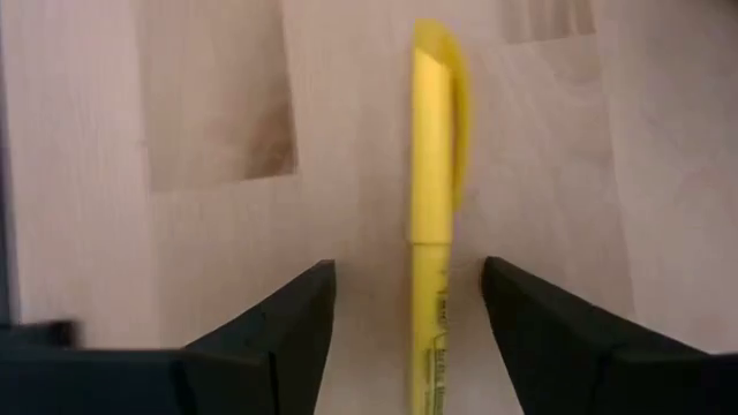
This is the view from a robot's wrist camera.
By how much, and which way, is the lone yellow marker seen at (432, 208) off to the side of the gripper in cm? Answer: Right by 0.6 cm.
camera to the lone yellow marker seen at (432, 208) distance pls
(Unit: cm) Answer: 10.0 cm.
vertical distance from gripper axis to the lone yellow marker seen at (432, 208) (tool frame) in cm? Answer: Up by 2.1 cm.
